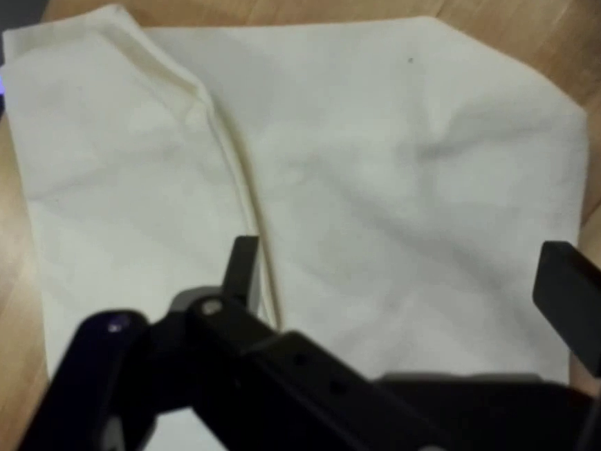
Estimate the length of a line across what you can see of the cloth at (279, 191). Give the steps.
True span ≈ 25.5 cm
Endpoints: (24, 186), (581, 199)
Span in pixels = sqrt((581 - 24)^2 + (199 - 186)^2) = 557 px
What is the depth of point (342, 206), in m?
0.20
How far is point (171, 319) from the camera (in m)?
0.12
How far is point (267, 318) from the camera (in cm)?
21.8
